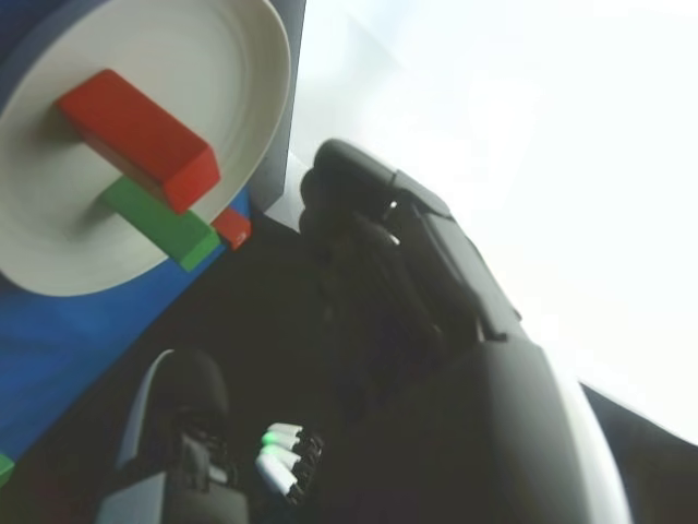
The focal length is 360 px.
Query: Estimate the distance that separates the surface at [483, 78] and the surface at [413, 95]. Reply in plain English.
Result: Looks like 0.060 m.
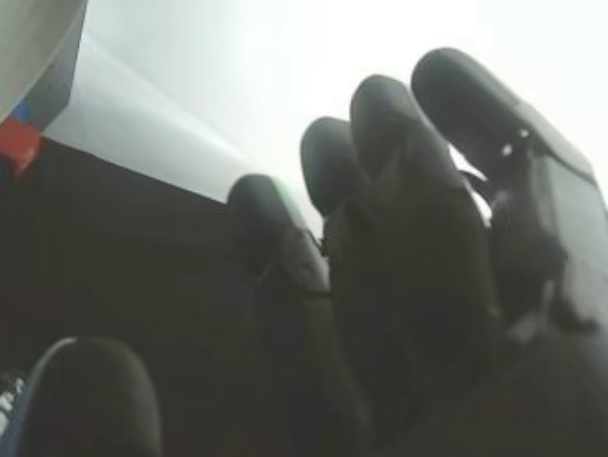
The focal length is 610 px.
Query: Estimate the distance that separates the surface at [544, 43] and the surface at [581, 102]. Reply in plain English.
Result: Looks like 0.064 m.
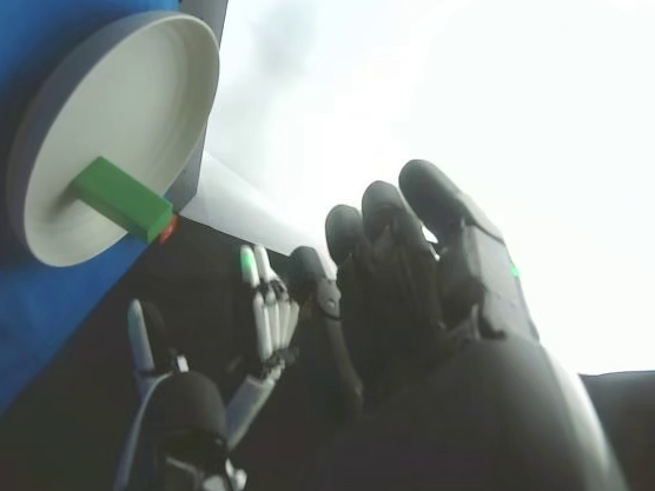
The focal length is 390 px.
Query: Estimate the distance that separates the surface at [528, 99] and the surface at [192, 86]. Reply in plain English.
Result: Looks like 0.306 m.
